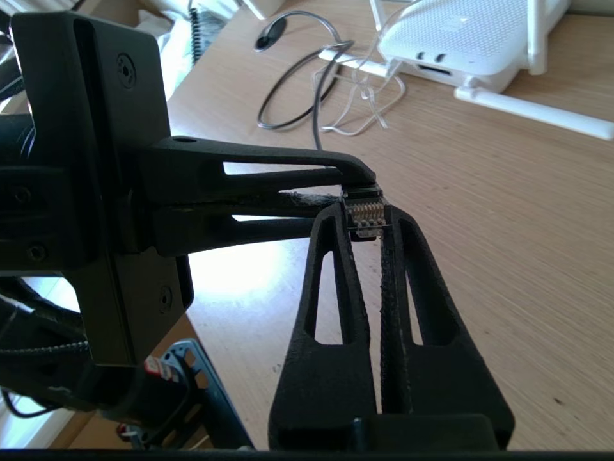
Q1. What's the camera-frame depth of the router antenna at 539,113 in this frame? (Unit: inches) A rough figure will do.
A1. 14

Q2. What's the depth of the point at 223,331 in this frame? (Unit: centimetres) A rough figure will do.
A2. 54

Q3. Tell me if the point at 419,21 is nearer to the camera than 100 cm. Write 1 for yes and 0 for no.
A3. 1

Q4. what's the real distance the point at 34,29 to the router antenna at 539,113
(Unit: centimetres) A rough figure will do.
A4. 37

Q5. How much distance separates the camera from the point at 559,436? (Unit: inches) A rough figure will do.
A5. 10

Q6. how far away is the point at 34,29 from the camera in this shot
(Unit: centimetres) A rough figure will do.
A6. 11

